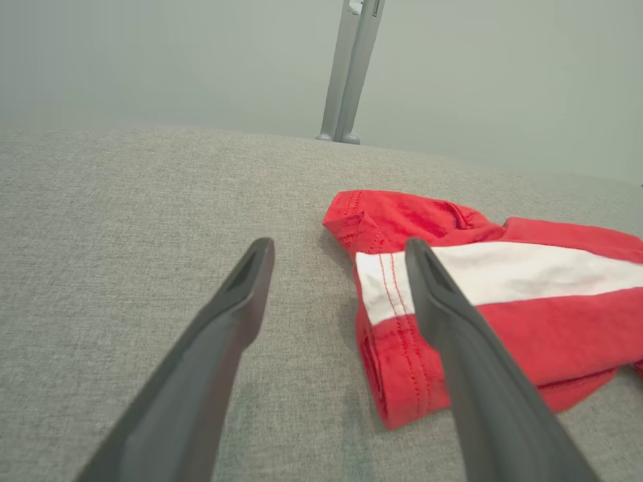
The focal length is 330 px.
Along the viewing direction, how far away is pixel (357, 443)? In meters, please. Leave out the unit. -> 0.142
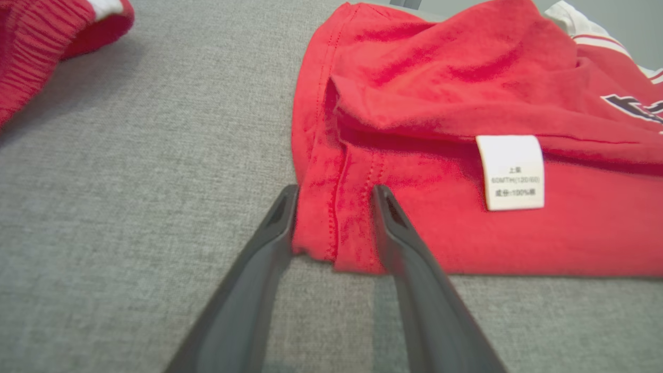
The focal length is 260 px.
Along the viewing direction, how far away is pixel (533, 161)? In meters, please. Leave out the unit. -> 0.109
